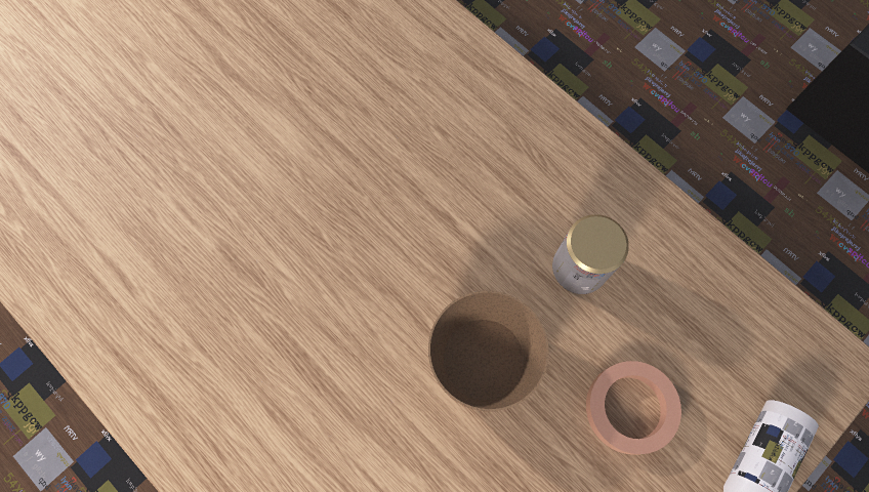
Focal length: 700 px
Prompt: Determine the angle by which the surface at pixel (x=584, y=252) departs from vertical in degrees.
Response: 90°

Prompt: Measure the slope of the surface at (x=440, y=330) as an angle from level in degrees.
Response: 79°

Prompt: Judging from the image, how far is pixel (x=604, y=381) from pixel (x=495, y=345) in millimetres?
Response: 141 millimeters

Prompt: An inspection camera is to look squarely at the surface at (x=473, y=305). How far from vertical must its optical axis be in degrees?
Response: 77°

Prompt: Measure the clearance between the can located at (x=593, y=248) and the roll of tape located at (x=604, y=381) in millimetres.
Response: 98 millimeters

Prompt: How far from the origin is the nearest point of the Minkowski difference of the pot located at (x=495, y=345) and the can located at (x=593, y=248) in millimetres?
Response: 72 millimeters

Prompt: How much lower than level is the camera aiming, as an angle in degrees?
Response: 72°

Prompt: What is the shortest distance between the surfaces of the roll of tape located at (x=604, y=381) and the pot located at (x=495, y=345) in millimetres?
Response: 75 millimeters

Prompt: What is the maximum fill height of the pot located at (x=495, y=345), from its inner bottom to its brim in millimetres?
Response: 77 millimeters

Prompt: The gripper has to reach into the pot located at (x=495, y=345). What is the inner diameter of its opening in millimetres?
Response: 136 millimeters

